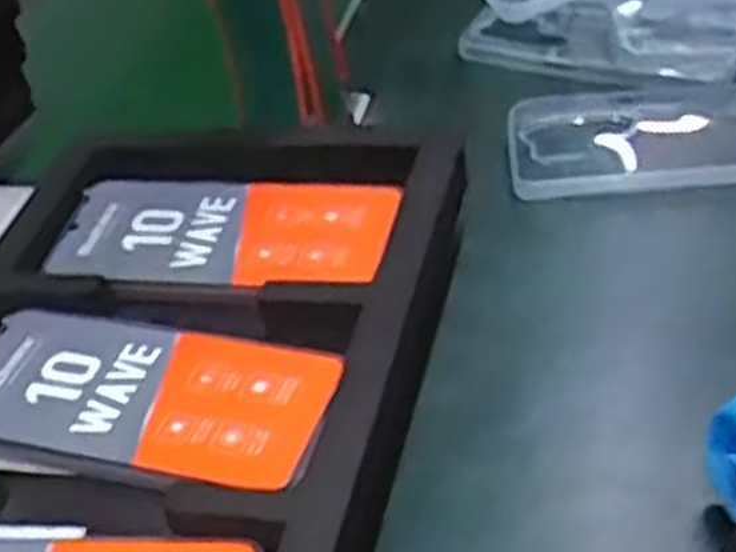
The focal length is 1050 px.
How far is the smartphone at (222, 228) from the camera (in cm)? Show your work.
Edges: (62, 232), (390, 237)
True span across the line of sight ~ 15.9 cm
Span in pixels = sqrt((390 - 62)**2 + (237 - 232)**2) = 328 px
Distance from the camera = focal length * true span / span in pixels = 1050 * 15.9 / 328 = 50.9 cm
